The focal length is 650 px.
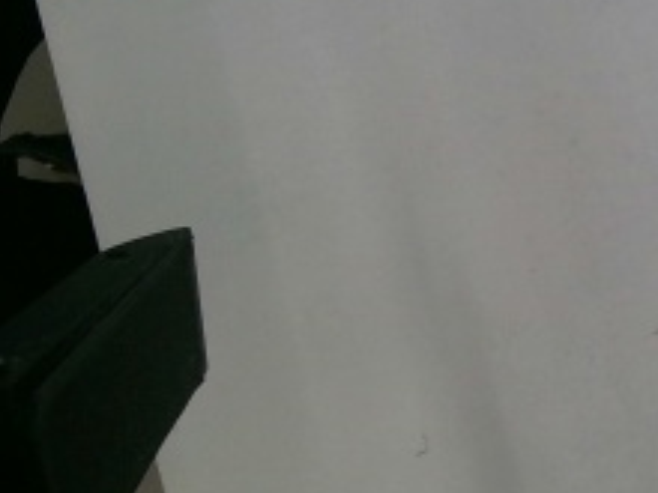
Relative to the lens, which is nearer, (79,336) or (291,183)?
(79,336)

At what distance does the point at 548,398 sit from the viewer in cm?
25.2

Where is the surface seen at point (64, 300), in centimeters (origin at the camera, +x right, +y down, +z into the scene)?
(-3.0, 0.6, 8.1)

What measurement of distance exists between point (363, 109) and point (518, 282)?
98mm

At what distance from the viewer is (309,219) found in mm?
273

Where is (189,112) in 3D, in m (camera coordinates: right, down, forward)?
(-0.057, -0.057, 0.284)

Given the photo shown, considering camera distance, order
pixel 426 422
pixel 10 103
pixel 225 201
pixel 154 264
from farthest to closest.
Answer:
pixel 10 103
pixel 225 201
pixel 426 422
pixel 154 264

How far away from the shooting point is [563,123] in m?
0.263

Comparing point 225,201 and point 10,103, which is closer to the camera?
point 225,201

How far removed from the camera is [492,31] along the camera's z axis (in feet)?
0.889

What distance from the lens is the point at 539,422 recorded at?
0.824 feet

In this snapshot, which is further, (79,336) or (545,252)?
(545,252)

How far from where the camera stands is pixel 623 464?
0.804ft

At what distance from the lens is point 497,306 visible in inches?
10.17

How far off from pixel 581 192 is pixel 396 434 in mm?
124

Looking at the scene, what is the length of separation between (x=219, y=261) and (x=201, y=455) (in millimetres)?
76

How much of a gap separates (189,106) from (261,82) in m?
0.032

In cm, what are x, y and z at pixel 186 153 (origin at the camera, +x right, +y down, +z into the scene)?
(-5.8, -3.9, 28.2)

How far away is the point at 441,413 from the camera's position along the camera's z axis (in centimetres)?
25.7

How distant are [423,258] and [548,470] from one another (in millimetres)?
97

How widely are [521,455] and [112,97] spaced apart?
224 mm

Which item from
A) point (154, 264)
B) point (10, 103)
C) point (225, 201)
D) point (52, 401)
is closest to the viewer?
point (52, 401)

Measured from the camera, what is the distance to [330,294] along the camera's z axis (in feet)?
0.880
